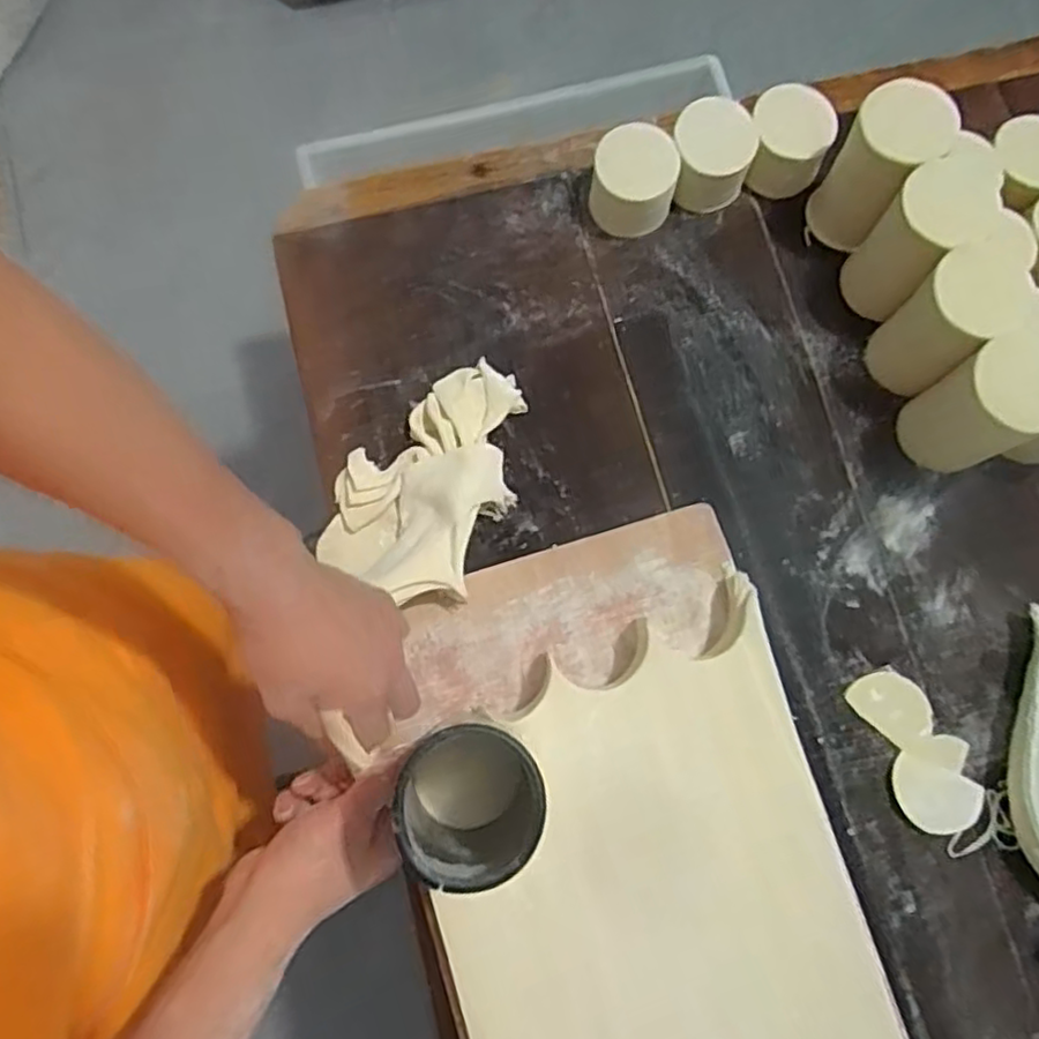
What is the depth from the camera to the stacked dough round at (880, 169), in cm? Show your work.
Edges: (940, 87), (806, 231)
True span across the view ≈ 16.2 cm
Span in pixels = sqrt((940 - 806)^2 + (231 - 87)^2) = 197 px
Focal length ≈ 770 px
Depth = focal length * true span / span in pixels = 770 * 16.2 / 197 = 63.3 cm
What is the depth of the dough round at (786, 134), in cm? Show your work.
Edges: (788, 83), (788, 198)
True span across the view ≈ 10.1 cm
Span in pixels = 198 - 83 = 115 px
Depth = focal length * true span / span in pixels = 770 * 10.1 / 115 = 67.6 cm
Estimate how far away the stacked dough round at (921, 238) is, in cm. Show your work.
Edges: (840, 293), (997, 161)
True span across the view ≈ 16.7 cm
Span in pixels = sqrt((997 - 840)^2 + (293 - 161)^2) = 205 px
Depth = focal length * true span / span in pixels = 770 * 16.7 / 205 = 62.7 cm
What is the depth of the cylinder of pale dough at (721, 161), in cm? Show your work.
Edges: (716, 95), (715, 211)
True span across the view ≈ 10.1 cm
Span in pixels = sqrt((716 - 715)^2 + (211 - 95)^2) = 116 px
Depth = focal length * true span / span in pixels = 770 * 10.1 / 116 = 67.0 cm
